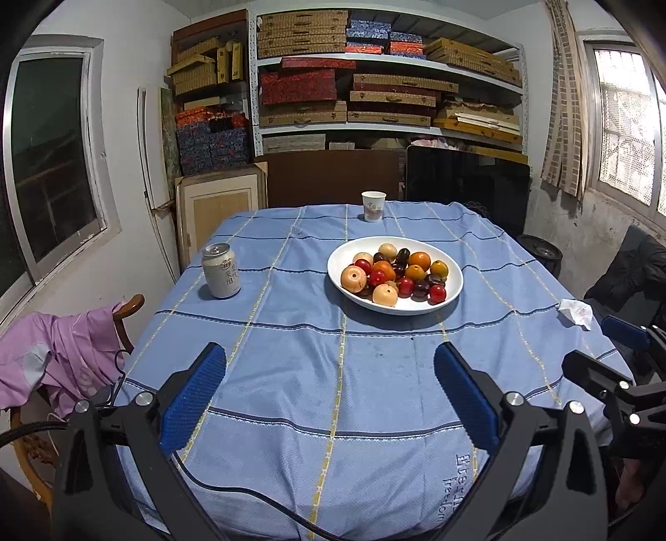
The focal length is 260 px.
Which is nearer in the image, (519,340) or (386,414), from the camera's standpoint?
(386,414)

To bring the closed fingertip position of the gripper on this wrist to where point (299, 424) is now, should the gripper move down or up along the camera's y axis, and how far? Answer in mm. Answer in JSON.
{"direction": "down", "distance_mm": 131}

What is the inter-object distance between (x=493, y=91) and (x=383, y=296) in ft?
7.04

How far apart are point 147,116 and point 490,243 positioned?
6.034 ft

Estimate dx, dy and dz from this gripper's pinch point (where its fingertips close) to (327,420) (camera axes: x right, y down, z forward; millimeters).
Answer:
(-2, 128, 122)

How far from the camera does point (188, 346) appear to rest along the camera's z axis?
343 millimetres

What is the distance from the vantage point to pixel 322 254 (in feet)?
1.92

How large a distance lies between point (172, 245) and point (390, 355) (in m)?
1.73

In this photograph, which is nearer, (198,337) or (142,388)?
(142,388)

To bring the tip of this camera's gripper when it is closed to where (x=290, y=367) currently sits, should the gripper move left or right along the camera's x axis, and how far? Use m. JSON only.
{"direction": "left", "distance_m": 0.052}

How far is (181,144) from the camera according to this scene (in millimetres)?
1417

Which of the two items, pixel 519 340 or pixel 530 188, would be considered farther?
pixel 530 188

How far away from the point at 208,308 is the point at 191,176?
1454mm

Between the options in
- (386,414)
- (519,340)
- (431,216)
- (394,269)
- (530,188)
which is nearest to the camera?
(386,414)

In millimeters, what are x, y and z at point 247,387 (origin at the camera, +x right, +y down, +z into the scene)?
(-104, 143, 291)

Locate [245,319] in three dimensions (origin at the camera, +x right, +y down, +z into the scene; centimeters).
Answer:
(-13.8, 7.4, 40.4)

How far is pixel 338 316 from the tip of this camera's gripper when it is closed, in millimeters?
277

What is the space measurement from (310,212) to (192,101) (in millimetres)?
1396

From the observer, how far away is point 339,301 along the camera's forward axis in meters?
0.44

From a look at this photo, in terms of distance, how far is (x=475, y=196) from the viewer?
143.9cm

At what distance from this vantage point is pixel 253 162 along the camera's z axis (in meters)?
1.47

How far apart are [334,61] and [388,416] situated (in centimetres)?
158.1

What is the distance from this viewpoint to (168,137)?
4.263ft

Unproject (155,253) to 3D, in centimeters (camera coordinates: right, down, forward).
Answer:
(-111.3, -13.7, 136.9)

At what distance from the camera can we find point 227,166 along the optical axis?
4.999 ft

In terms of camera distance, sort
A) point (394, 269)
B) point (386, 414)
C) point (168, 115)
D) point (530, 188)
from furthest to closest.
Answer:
point (530, 188), point (168, 115), point (394, 269), point (386, 414)

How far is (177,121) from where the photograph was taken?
133.2cm
